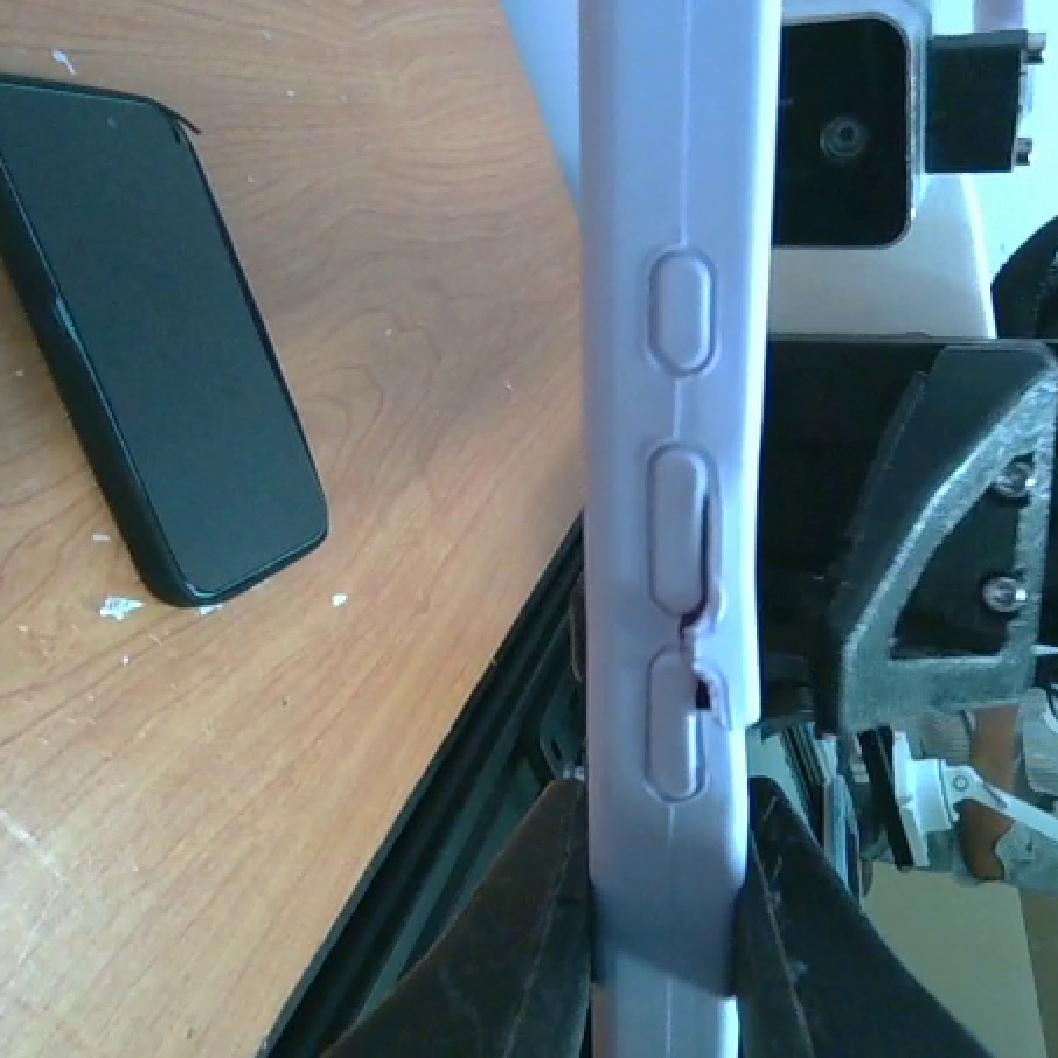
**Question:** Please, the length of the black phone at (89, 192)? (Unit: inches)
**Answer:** 5.9 in.

